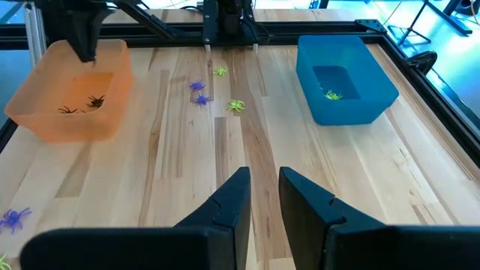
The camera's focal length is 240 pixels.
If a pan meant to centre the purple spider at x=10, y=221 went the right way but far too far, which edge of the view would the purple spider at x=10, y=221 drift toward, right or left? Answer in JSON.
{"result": "right"}
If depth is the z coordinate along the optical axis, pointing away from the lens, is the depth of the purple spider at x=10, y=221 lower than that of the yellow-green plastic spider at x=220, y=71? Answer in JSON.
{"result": "yes"}
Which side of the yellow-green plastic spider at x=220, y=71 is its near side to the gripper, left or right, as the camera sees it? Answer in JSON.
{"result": "right"}
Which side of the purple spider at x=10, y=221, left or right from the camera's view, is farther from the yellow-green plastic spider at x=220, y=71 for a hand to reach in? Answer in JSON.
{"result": "left"}
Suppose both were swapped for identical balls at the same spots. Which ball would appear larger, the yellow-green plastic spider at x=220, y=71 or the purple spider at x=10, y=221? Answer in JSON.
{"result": "the purple spider"}
